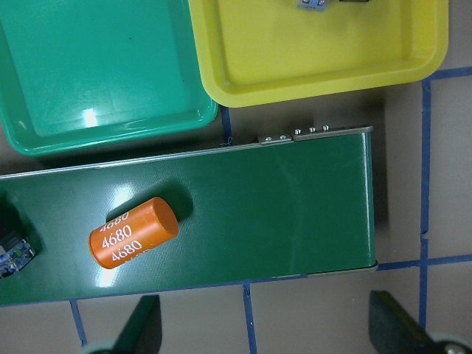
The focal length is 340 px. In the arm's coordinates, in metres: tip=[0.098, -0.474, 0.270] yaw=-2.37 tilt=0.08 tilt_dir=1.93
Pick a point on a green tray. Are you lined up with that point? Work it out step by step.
Green tray: at (281, 209)
Spot straight below the gripper: (255, 195)
Offset right in the picture ≈ 0.028 m
Offset up in the picture ≈ -0.016 m
Picture right, in the arm's axes = (cos(yaw), sin(yaw)) = (cos(-2.37), sin(-2.37)) = (-0.717, -0.697)
Picture up, in the arm's axes = (-sin(yaw), cos(yaw)) = (0.697, -0.717)
Move = offset right · picture right + offset up · picture up = 0.028 · (-0.717, -0.697) + (-0.016) · (0.697, -0.717) = (-0.031, -0.008) m
Target = tip + move = (0.098, -0.474) + (-0.031, -0.008) = (0.067, -0.482) m
Length of the move = √((-0.031)² + (-0.008)²) = 0.032 m
Lined up (within 0.02 m)? 0.032 ≥ 0.02, so no
